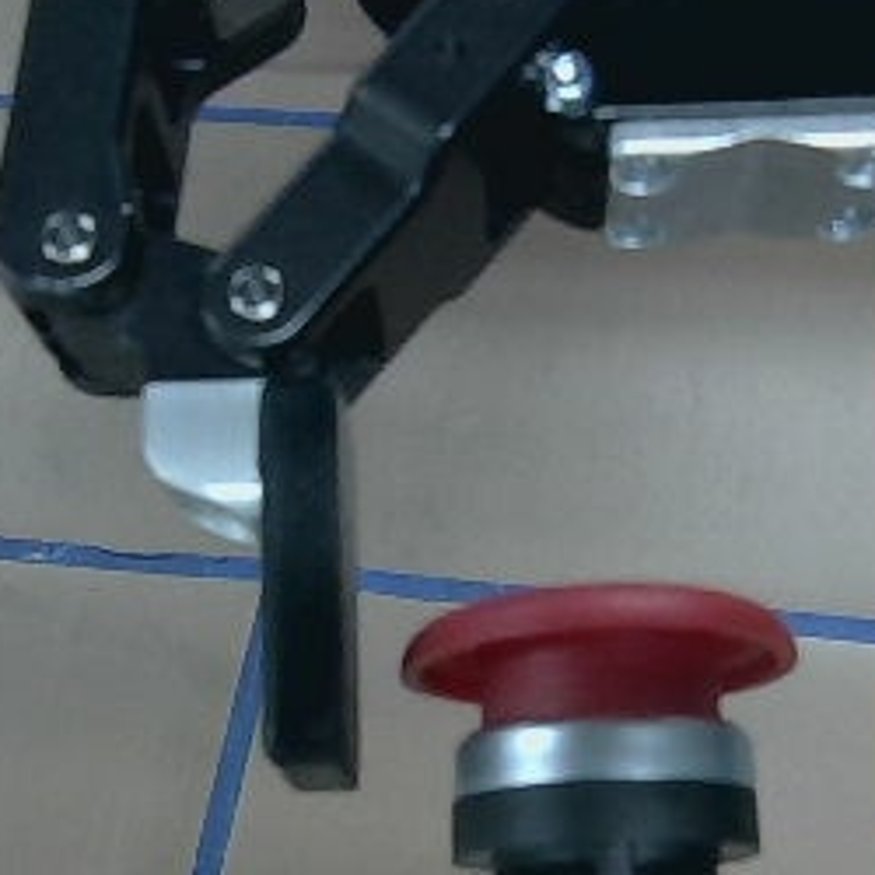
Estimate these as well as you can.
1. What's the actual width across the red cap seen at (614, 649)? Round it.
1 centimeter
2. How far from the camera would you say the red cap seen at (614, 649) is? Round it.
15 centimeters
